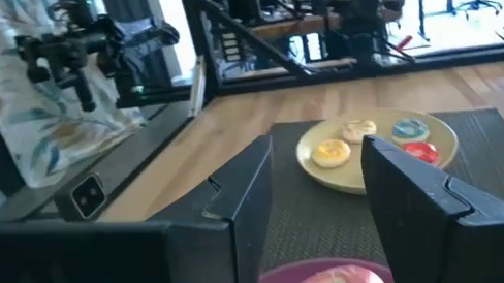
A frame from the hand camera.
Are my finger tips less than 14 cm off from the yellow donut at <331, 153>? Yes or no?
No
In 3D, how far are the fingertips from the cream donut at <353, 129>, in cm?
38.5 cm
